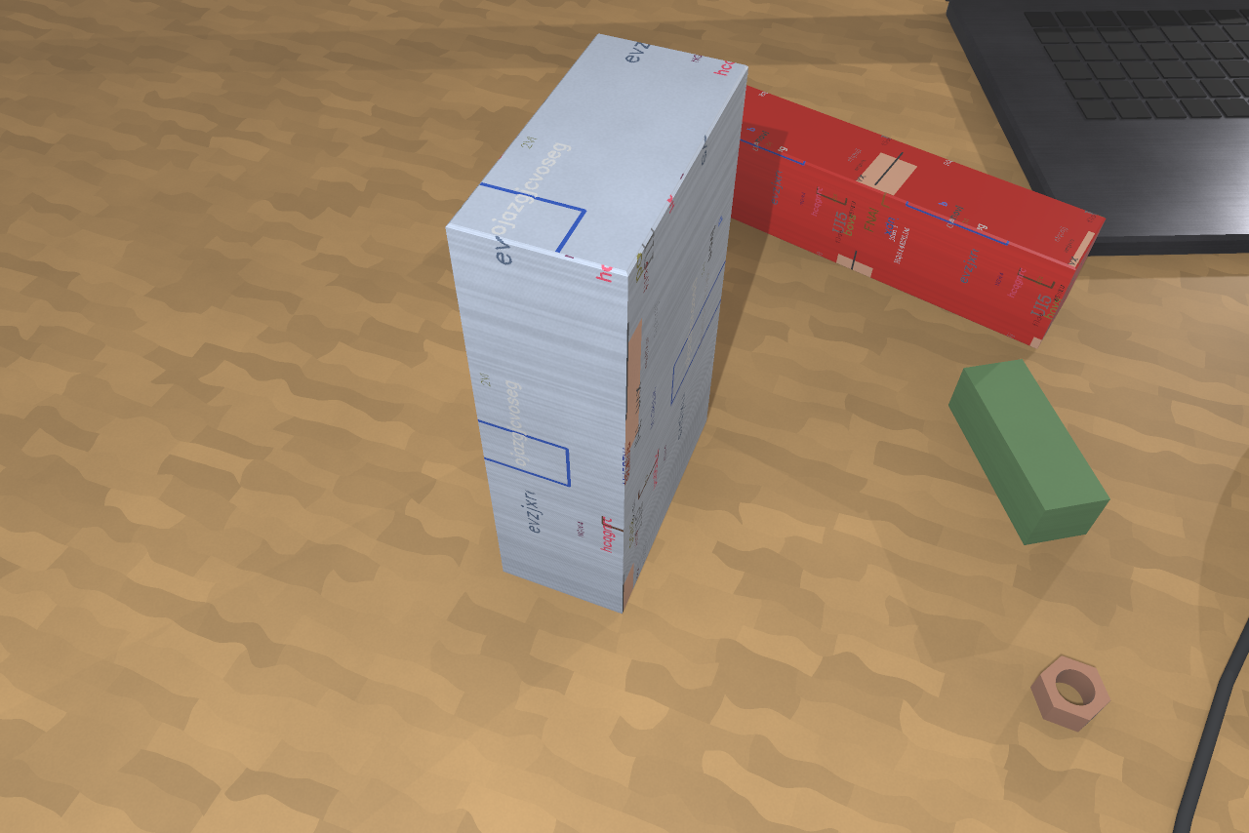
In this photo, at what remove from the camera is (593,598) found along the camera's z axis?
0.340 m

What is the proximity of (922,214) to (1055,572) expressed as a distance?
158 millimetres

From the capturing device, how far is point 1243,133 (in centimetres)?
51.0

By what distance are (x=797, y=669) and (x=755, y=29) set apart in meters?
0.418

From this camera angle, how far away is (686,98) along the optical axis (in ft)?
0.863

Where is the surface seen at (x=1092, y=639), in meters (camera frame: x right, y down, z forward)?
(0.162, 0.077, 0.337)

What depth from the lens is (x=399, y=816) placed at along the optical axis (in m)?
0.297

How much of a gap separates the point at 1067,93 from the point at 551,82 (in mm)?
285

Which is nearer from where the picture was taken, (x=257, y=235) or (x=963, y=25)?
(x=257, y=235)

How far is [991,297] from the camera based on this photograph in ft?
1.381

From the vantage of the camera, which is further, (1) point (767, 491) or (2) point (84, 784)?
(1) point (767, 491)

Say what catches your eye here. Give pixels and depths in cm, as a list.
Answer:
- block [1027,453]: 36.0 cm
- box [909,218]: 41.9 cm

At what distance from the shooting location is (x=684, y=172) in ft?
0.795

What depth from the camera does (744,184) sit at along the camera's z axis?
1.512 ft

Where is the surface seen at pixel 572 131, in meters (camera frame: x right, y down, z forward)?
(-0.014, -0.074, 0.253)

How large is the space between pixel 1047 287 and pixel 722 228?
17.1cm

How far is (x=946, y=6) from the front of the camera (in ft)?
2.019

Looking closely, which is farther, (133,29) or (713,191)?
(133,29)
